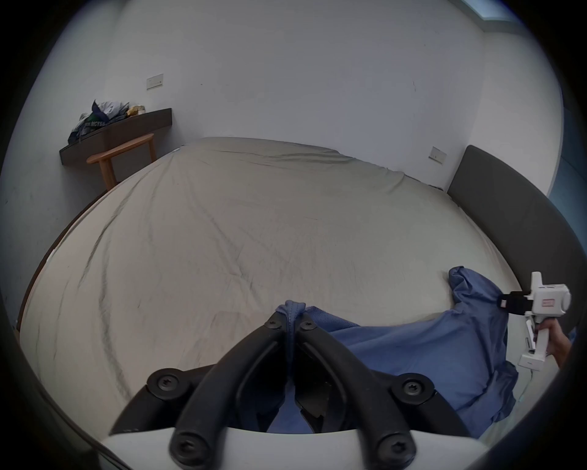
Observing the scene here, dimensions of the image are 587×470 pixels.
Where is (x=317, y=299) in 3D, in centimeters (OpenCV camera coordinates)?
(3.8, 10.3, 26.8)

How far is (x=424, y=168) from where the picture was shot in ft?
3.441

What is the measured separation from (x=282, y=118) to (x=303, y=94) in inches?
8.01

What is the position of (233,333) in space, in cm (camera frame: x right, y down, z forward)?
(-8.2, 13.3, 20.5)

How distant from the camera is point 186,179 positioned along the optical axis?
0.495 metres

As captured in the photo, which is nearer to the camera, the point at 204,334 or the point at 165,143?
the point at 204,334

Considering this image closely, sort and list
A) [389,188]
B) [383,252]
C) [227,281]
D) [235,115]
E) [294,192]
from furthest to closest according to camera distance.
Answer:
1. [235,115]
2. [389,188]
3. [294,192]
4. [383,252]
5. [227,281]

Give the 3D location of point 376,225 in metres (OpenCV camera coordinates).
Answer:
(0.237, -0.029, 0.463)

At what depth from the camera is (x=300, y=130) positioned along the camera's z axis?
978 mm

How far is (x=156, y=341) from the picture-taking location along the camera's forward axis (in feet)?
0.533

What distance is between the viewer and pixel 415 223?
533 mm

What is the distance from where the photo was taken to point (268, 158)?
2.421 feet

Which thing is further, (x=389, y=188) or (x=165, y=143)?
(x=165, y=143)

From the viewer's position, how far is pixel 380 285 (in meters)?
0.308

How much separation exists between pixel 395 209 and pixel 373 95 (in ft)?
2.675

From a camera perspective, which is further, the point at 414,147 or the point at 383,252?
the point at 414,147

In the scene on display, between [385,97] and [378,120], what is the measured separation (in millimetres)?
171

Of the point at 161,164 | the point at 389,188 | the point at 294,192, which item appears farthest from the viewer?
the point at 389,188

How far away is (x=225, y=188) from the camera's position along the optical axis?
1.576 ft

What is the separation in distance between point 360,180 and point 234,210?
575 millimetres

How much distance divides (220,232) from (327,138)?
97.9 centimetres

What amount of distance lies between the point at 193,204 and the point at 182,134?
40.93 inches

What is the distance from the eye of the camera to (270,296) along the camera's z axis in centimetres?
26.0
